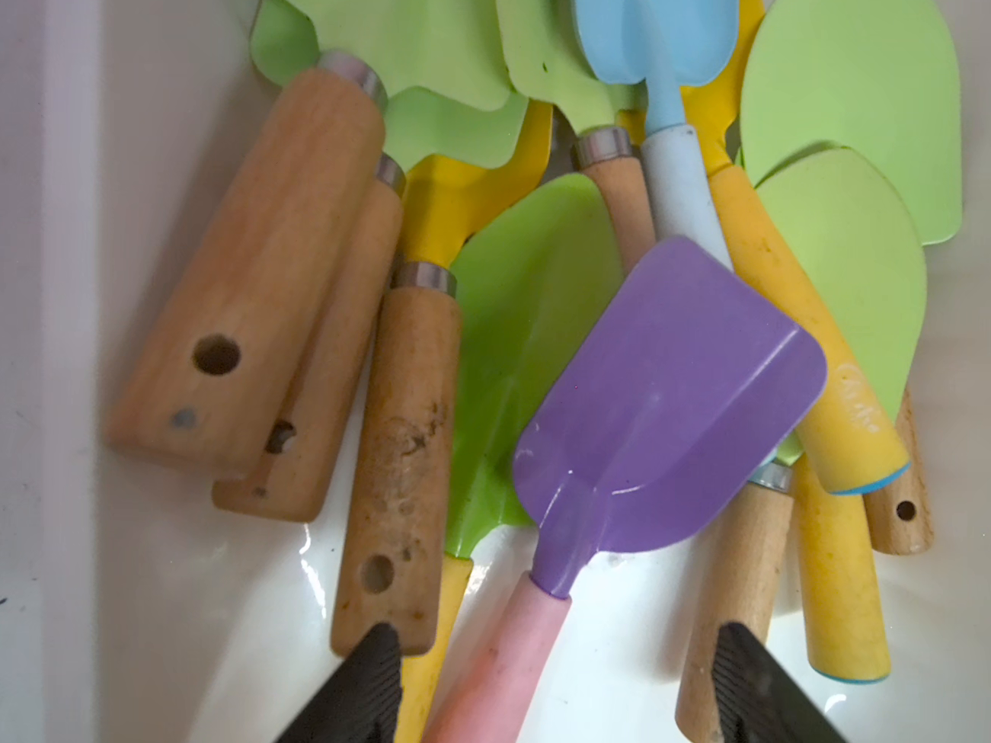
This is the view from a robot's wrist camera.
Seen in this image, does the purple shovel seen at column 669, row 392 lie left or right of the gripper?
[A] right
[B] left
A
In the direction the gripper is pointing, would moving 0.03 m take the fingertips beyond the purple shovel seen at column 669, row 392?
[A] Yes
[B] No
B
